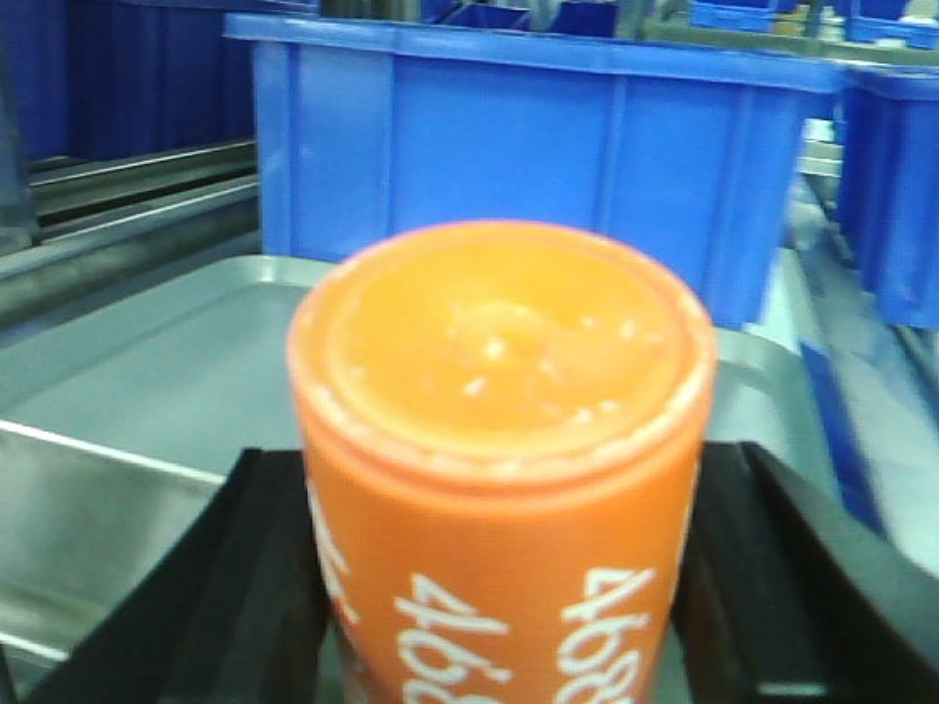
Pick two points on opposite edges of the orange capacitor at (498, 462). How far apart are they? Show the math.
True size ≈ 4.0 cm
Endpoints: (304, 462), (699, 462)
Apparent size = 699 − 304 = 395 px
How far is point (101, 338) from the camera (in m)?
0.409
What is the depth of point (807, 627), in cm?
7.9
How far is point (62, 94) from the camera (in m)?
0.813
